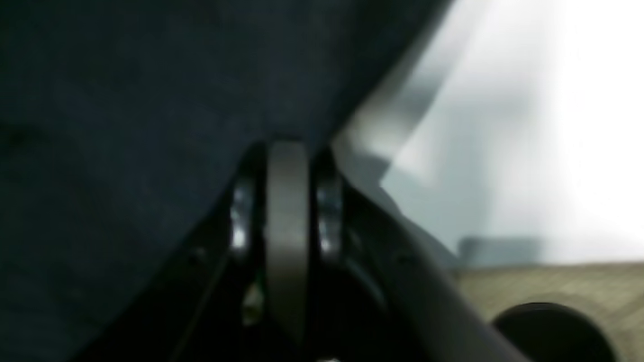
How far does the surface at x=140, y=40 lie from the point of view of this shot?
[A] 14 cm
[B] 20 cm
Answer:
A
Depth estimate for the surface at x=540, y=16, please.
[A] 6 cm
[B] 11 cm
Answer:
B
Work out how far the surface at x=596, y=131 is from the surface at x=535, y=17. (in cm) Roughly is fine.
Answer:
3 cm.
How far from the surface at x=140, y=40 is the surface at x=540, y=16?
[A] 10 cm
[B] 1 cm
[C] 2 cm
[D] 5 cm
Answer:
A
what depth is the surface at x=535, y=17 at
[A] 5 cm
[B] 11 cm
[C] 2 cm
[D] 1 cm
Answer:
B
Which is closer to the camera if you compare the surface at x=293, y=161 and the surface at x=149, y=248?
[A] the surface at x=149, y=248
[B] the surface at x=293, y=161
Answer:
B
